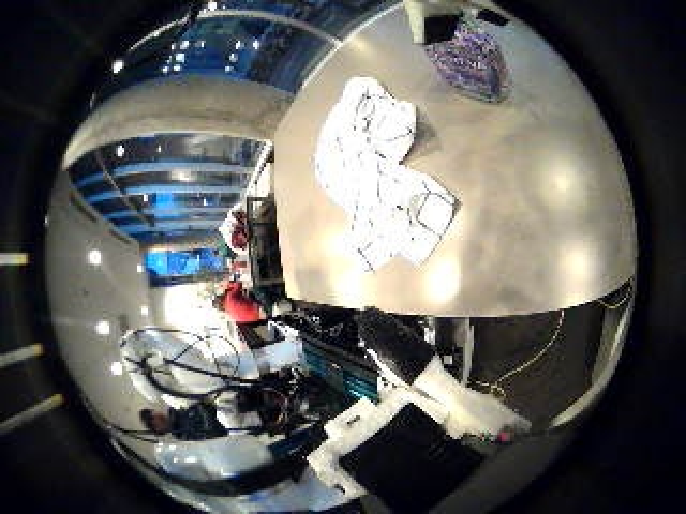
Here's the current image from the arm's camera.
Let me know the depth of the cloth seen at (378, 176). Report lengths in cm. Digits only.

28

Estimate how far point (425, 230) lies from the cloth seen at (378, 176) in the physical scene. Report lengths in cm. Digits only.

13

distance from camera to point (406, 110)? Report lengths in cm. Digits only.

21

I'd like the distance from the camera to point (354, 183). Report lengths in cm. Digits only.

31

